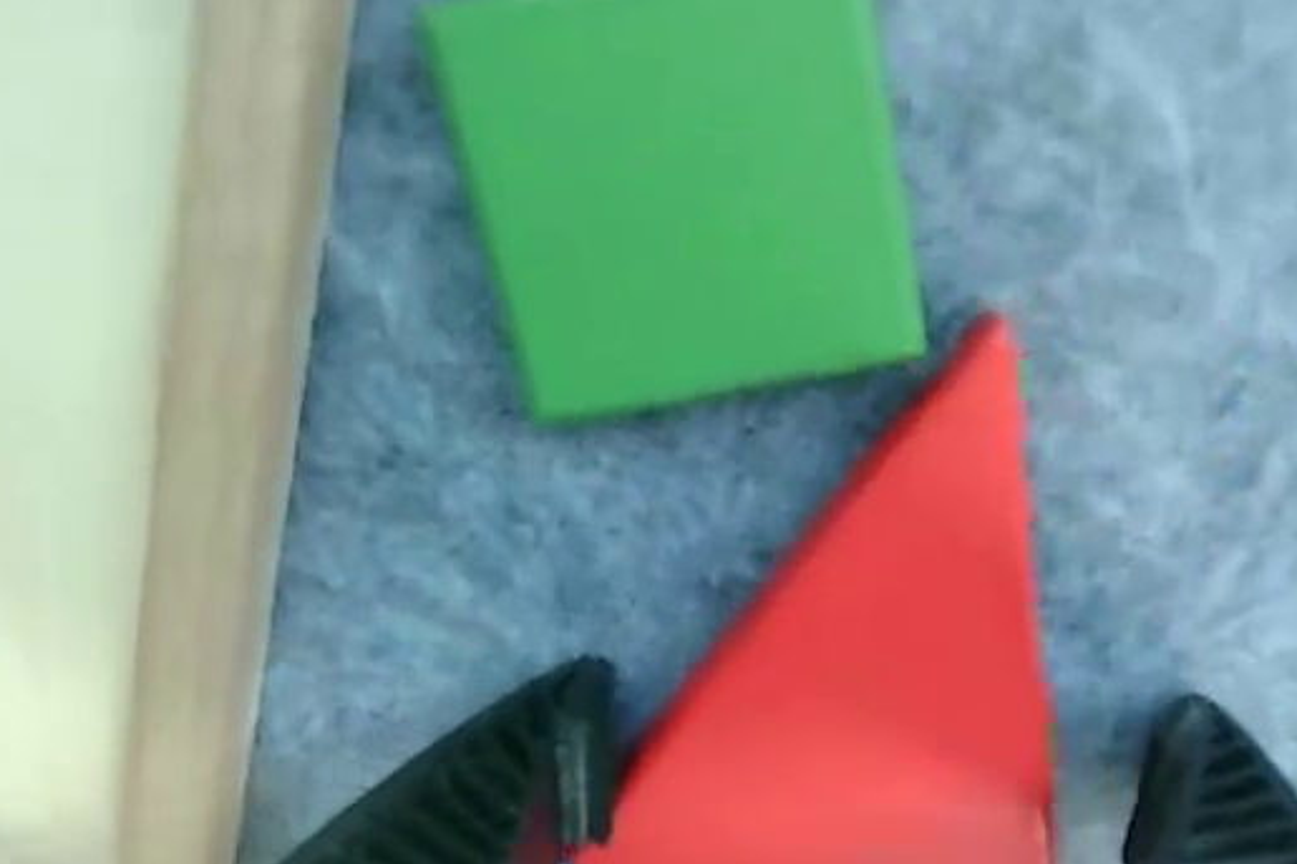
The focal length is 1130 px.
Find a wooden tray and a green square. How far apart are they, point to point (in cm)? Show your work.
Wooden tray: at (91, 152), depth ≈ 10.0 cm
Green square: at (673, 117), depth ≈ 9.0 cm
Gap in the image plane ≈ 5.1 cm
Depth gap = 10.0 − 9.0 = 1.0 cm
Total distance = √(gap in the image plane² + depth gap²) = √(5.1² + 1.0²) = 5.2 cm
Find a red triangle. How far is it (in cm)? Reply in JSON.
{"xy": [832, 814], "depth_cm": 10.9}
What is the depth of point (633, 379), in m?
0.097
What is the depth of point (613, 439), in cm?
10.9
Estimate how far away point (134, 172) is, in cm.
10.0
